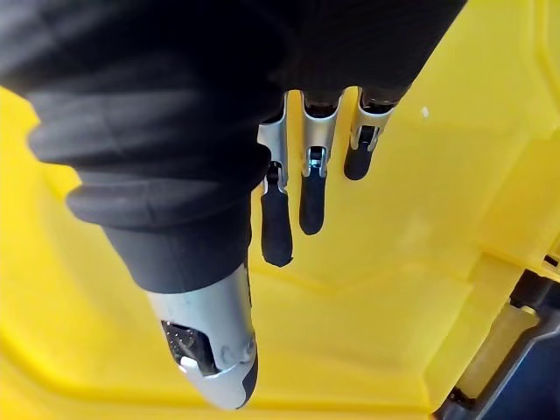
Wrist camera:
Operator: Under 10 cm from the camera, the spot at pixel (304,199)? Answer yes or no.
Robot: no
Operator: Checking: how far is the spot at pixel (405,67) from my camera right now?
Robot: It's roughly 7.0 cm from the lens.
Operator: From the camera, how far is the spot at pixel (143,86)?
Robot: 4.1 cm or so.
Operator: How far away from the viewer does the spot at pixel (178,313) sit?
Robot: I'd say 6.2 cm.
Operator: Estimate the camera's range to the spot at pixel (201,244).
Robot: Looks like 5.6 cm.
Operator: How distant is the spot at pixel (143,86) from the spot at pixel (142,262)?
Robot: approx 3.5 cm
